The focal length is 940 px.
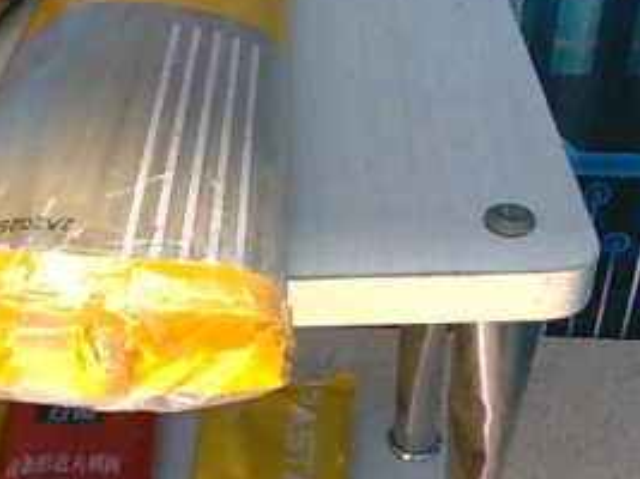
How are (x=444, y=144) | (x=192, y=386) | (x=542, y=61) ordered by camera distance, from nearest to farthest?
1. (x=192, y=386)
2. (x=444, y=144)
3. (x=542, y=61)

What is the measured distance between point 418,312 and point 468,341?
0.080ft

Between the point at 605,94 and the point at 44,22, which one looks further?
the point at 605,94

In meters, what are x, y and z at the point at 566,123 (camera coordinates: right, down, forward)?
(0.149, -0.071, 0.579)

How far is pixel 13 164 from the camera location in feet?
0.684

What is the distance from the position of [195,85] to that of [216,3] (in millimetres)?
45

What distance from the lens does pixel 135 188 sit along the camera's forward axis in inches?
7.92

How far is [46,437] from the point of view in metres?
0.502

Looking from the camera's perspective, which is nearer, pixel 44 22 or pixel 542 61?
pixel 44 22

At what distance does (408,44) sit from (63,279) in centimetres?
16.3

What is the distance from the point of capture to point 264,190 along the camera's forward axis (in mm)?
216

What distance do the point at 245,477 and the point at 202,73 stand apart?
0.291 m

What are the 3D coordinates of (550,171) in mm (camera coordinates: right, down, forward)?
(59, -18, 246)

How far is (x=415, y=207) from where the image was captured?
0.236 metres

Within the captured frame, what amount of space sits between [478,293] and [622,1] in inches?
14.29

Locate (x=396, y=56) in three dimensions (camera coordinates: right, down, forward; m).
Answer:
(0.024, -0.057, 0.297)

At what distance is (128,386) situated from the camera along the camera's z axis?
0.179 metres

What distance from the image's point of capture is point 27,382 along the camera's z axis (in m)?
0.178

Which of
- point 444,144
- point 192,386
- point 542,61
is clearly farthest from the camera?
point 542,61

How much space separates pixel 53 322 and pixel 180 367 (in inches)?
1.01

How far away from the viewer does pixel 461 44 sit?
30.2 centimetres

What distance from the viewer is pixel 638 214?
615 mm
